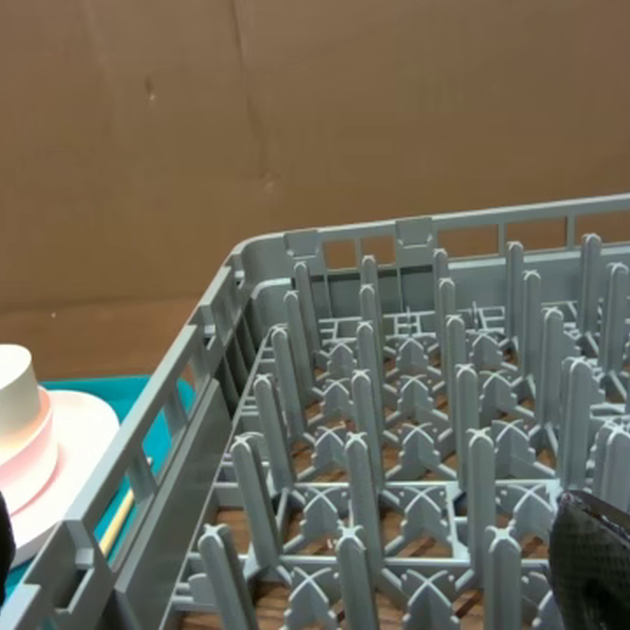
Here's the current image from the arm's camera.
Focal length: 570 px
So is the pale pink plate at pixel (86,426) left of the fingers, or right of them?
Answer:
Left, that's it.
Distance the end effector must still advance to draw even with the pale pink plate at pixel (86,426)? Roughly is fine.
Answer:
Approximately 27 cm.
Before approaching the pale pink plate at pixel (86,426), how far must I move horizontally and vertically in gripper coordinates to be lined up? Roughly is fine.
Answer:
In gripper coordinates, pointing the fingers straight at the pale pink plate at pixel (86,426) calls for a shift of 14 cm to the left and 18 cm down.
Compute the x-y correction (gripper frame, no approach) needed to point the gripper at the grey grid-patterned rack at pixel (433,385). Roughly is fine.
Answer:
It's 11 cm to the right and 15 cm down.
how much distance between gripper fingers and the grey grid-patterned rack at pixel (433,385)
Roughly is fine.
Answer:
34 cm away.
